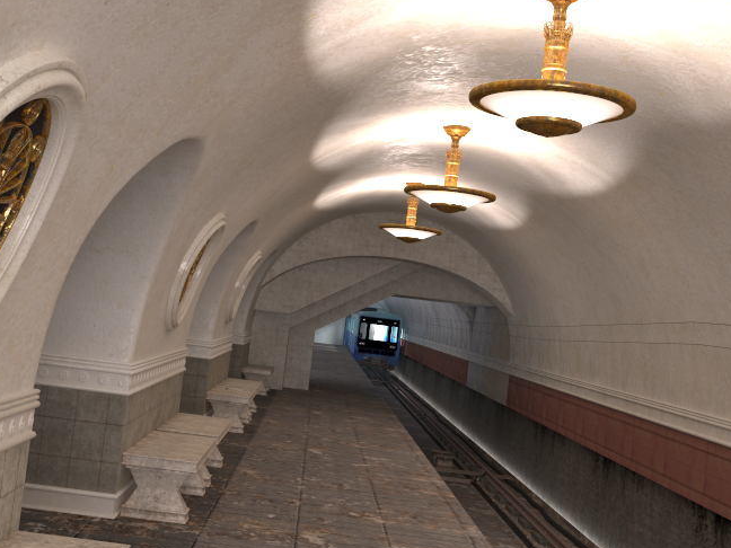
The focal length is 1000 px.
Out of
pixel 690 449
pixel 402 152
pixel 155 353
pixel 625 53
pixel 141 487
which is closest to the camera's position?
pixel 625 53

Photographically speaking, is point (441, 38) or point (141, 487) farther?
point (141, 487)

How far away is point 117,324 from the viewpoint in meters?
7.89

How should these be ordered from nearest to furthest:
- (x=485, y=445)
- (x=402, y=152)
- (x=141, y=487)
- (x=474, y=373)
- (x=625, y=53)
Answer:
(x=625, y=53) < (x=141, y=487) < (x=402, y=152) < (x=485, y=445) < (x=474, y=373)

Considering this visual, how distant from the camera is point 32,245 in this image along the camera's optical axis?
412 cm

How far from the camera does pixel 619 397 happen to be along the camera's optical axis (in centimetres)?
1367

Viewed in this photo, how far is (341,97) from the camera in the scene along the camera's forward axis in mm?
8506

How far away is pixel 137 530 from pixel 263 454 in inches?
184

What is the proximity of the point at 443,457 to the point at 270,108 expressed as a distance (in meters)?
14.3

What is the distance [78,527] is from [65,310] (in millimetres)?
1685

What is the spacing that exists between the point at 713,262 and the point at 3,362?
24.0ft

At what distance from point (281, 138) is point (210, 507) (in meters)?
3.31

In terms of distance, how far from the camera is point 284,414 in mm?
17121

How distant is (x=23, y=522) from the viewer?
7319mm

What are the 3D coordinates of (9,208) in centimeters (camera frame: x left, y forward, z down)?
(142, 390, -26)

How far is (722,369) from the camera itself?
10.4m

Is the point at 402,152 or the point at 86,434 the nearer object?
the point at 86,434

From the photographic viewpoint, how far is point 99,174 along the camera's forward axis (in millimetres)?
4980

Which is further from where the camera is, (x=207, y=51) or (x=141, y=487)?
(x=141, y=487)

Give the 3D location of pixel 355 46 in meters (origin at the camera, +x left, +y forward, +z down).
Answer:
(0.07, 6.98, -1.59)

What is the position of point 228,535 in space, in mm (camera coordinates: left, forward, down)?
(1073, 7815, 2039)

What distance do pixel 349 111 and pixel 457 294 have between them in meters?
14.2

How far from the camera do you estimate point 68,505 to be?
7.83m
